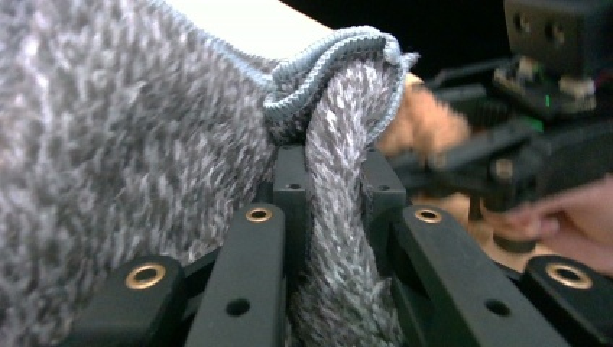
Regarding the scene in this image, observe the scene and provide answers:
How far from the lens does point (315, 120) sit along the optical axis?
0.095 m

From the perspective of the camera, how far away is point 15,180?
8.4cm

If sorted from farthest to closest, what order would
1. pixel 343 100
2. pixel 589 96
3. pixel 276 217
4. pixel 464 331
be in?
pixel 589 96 → pixel 343 100 → pixel 276 217 → pixel 464 331

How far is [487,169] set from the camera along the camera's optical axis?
0.118 metres

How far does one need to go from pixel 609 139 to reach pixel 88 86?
6.70 inches

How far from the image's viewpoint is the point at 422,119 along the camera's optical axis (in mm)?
140

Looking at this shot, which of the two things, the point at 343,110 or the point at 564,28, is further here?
the point at 564,28

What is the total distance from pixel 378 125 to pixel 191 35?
64mm

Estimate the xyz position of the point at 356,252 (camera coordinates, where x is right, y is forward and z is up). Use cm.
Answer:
(1.3, 7.9, -2.0)

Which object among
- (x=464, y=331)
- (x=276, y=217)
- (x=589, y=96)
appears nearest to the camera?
(x=464, y=331)

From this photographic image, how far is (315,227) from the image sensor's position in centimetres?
8.2

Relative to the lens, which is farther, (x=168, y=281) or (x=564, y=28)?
(x=564, y=28)

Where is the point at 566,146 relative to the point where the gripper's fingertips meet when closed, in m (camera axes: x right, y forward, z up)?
(0.088, 0.003, 0.005)

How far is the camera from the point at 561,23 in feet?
0.371

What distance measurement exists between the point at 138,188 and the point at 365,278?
69mm

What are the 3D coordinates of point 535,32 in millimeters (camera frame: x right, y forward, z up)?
(92, 126, 57)

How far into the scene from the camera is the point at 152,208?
89mm

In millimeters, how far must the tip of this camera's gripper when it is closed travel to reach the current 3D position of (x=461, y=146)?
59

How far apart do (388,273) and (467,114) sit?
103mm

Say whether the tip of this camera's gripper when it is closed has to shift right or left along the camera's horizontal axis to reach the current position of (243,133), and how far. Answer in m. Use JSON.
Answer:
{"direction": "left", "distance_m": 0.025}

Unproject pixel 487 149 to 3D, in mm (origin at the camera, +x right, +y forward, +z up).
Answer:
(69, 119, 9)

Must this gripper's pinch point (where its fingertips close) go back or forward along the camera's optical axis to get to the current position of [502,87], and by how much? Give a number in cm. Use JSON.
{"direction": "forward", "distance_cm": 3.4}

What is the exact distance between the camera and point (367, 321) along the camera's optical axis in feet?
0.240

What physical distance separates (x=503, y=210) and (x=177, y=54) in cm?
12.6

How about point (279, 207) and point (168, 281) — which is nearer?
point (168, 281)

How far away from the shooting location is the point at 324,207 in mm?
82
